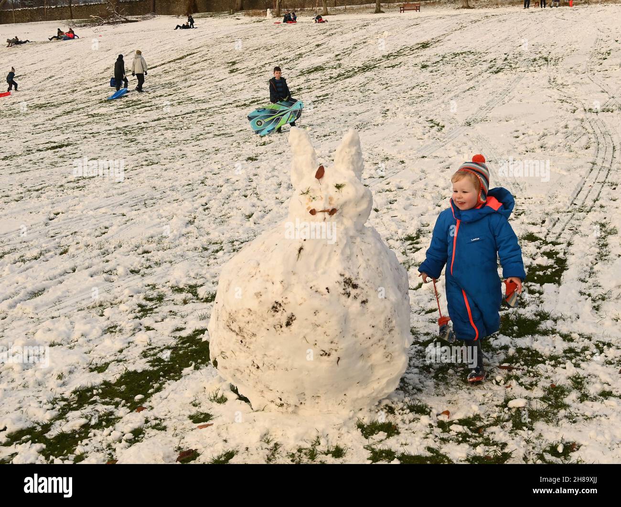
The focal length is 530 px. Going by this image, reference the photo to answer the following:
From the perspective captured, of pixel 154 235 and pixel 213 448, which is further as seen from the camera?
pixel 154 235

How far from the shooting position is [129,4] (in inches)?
2237

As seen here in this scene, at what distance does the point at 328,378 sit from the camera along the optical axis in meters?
3.71

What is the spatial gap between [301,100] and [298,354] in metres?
15.5

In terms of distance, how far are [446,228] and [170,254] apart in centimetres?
472

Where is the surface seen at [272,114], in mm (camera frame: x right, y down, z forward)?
(-1072, -3917, 14852)

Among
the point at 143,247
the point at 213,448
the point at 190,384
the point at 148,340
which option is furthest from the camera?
the point at 143,247

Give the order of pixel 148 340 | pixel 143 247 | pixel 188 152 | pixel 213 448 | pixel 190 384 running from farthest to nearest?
pixel 188 152
pixel 143 247
pixel 148 340
pixel 190 384
pixel 213 448

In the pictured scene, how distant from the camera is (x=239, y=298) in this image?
12.2 feet

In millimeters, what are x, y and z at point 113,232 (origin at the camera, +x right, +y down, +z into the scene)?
(-3284, -355, 8789)

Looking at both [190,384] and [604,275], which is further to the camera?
[604,275]

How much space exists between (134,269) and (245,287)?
4280 millimetres

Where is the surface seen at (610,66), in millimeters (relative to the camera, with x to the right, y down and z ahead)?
(9256, -5780, 16219)

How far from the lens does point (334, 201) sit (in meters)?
3.68

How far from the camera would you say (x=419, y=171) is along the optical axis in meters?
10.3

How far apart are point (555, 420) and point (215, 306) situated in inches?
105

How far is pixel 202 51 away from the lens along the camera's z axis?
99.1 ft

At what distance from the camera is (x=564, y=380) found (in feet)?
14.3

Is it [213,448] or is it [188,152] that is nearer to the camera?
[213,448]

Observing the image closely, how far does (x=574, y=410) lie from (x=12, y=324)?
5.96 metres

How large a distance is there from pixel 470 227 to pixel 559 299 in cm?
214

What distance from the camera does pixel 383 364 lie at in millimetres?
3799

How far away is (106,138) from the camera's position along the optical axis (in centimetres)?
1594
